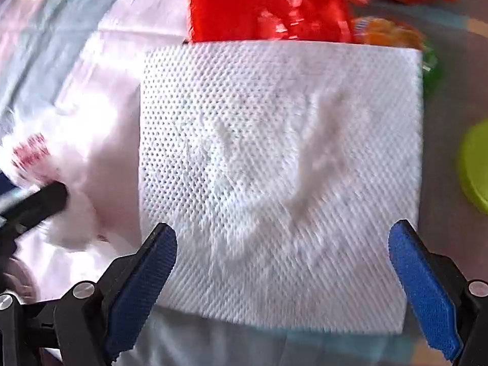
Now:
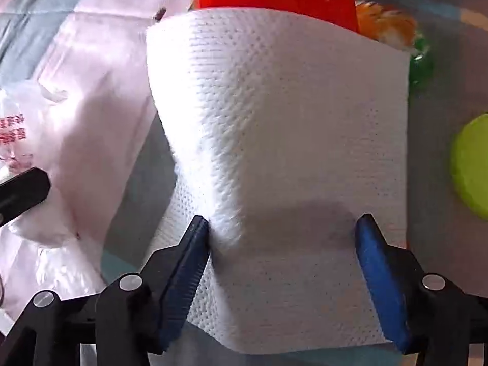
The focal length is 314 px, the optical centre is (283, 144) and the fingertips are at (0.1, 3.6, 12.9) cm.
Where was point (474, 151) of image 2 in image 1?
[479, 154]
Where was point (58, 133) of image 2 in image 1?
[86, 147]
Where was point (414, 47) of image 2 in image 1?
[424, 60]
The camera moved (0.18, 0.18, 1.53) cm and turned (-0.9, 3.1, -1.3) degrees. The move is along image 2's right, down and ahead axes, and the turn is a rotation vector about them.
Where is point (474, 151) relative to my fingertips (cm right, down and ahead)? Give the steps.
Match in image 1: (479, 154)
Lens distortion: too large to triangulate
Estimated depth ≈ 13.2 cm
Right of the camera ≈ 9.3 cm
Down from the camera ≈ 0.3 cm
From the fingertips = (right, down, depth) − fingertips = (9.3, 0.3, 13.2) − (0.1, 3.6, 12.9) = (9.2, -3.3, 0.3) cm
Between the fingers? no
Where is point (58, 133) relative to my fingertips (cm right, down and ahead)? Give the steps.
Match in image 1: (86, 147)
Lens distortion: too large to triangulate
Estimated depth ≈ 16.3 cm
Right of the camera ≈ -14.4 cm
Down from the camera ≈ -0.7 cm
From the fingertips = (right, down, depth) − fingertips = (-14.4, -0.7, 16.3) − (0.1, 3.6, 12.9) = (-14.5, -4.3, 3.4) cm
Between the fingers? no
